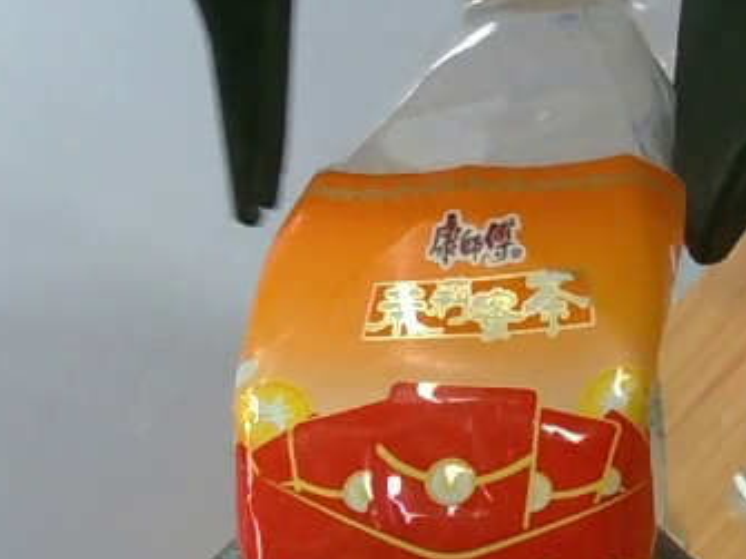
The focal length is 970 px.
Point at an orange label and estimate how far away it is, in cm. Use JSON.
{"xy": [464, 292], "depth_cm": 9.9}
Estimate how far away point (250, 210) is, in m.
0.127
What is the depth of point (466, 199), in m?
0.103
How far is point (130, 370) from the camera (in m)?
0.660
